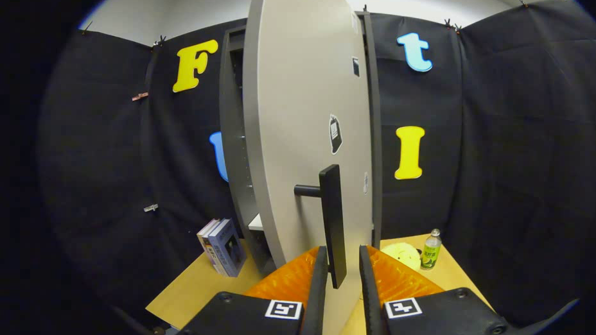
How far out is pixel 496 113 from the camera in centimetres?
65.5

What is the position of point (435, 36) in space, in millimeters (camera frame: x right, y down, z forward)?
(763, -906, 813)

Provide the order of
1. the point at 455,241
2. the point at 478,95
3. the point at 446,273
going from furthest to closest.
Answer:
the point at 455,241 → the point at 478,95 → the point at 446,273

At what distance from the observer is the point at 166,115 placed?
0.986 metres

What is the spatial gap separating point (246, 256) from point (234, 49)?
0.914 m

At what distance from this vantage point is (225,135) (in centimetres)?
50.6

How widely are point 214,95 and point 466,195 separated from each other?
5.113ft

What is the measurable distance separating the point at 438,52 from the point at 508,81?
0.483 meters

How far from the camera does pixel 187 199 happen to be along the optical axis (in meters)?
1.104

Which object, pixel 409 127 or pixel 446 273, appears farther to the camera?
pixel 409 127

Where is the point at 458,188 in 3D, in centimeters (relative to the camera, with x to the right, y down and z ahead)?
(97.5, 16.9, 101.7)

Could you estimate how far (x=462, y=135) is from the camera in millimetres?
955

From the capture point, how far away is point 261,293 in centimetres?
8.5

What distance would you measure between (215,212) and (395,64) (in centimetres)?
134.2

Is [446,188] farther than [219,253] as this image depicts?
Yes

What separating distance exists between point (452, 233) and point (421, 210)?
1.127 ft

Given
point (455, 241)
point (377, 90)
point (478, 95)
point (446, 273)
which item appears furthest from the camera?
point (455, 241)

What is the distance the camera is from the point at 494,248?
66.4 cm

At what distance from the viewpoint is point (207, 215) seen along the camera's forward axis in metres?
1.121

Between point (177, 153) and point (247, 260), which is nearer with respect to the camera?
point (247, 260)

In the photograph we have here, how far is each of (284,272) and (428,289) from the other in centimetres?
7.7

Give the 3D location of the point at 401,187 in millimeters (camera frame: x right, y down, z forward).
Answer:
(568, 132, 1069)

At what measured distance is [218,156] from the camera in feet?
3.395
